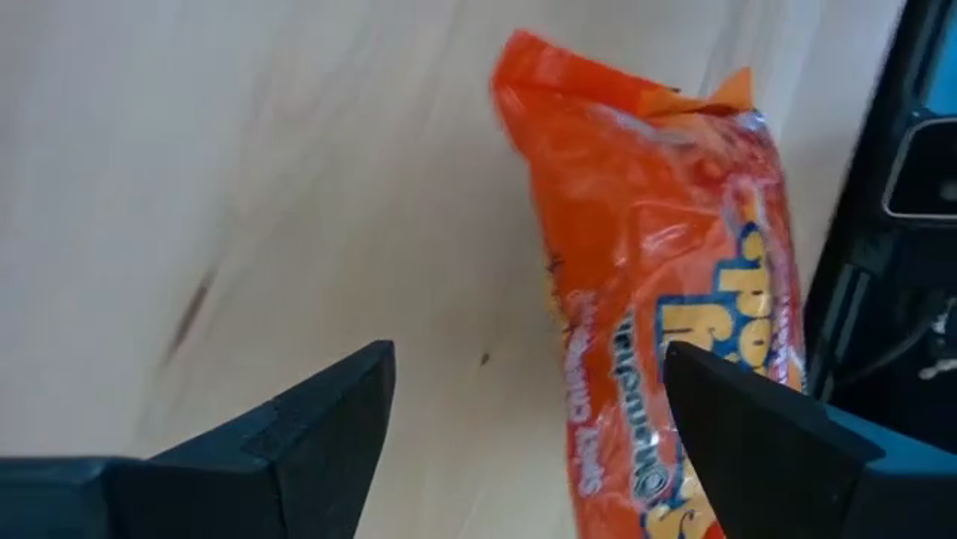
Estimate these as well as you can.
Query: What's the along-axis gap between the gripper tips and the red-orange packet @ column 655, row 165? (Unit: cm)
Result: 1.5 cm
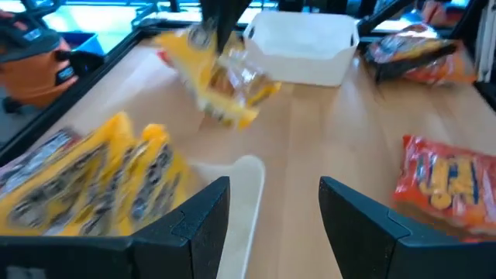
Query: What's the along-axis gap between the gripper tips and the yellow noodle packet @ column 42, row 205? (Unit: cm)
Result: 6.5 cm
